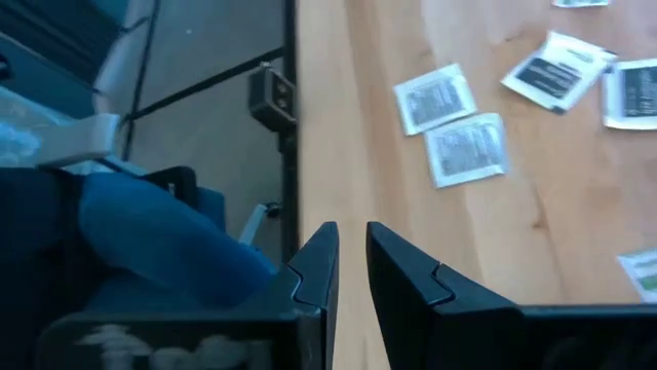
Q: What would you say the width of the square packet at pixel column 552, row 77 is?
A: 5.6 cm.
